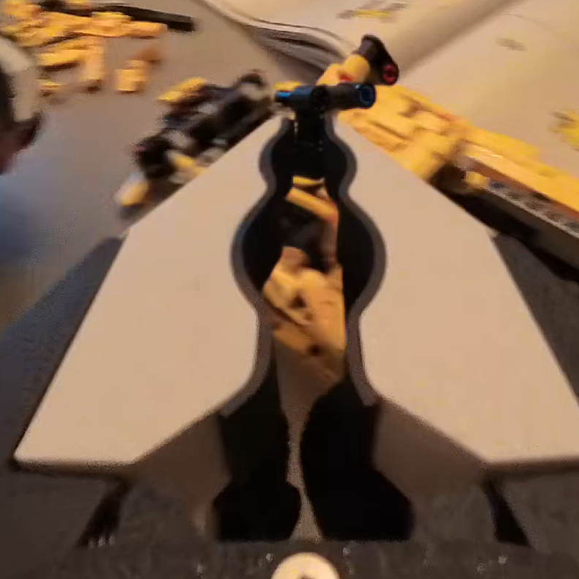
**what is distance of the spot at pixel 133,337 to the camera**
8.1 centimeters

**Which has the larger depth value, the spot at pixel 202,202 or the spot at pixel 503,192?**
the spot at pixel 503,192

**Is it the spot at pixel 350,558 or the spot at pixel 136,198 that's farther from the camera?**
the spot at pixel 136,198

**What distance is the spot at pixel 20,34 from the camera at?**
41.5 centimeters

